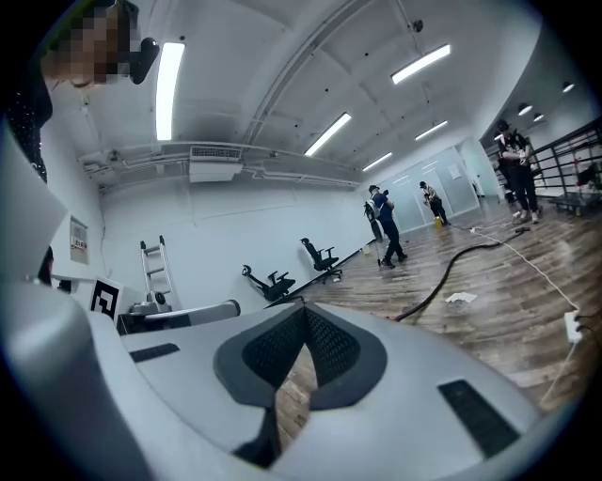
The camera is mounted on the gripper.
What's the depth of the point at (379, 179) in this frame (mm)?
5699

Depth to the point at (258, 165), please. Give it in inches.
120.1

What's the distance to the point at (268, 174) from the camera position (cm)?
313.5

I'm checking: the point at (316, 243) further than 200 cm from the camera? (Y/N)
Y

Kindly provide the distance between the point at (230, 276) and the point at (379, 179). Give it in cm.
668.9

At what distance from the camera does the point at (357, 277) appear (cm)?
285.6

